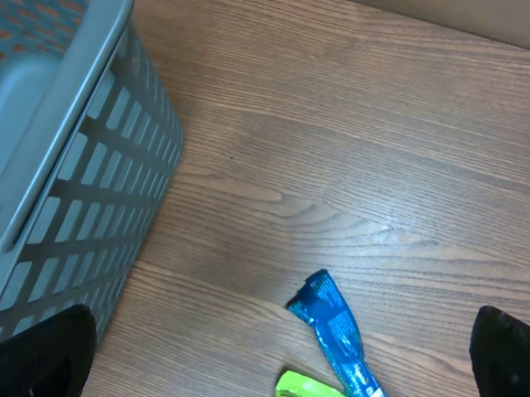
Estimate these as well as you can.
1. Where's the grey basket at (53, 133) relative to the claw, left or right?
Left
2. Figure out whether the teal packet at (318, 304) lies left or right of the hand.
Right
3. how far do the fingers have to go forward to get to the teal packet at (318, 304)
About 0.222 metres
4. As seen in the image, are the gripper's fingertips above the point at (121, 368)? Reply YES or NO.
YES
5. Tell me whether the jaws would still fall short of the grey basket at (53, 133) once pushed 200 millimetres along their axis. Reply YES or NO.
NO
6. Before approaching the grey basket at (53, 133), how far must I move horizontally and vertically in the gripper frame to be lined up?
0.094 metres to the left, 0.031 metres up
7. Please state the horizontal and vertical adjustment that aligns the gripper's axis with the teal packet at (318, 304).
0.043 metres to the right, 0.196 metres down
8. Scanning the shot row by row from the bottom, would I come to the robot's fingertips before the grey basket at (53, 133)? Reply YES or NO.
YES
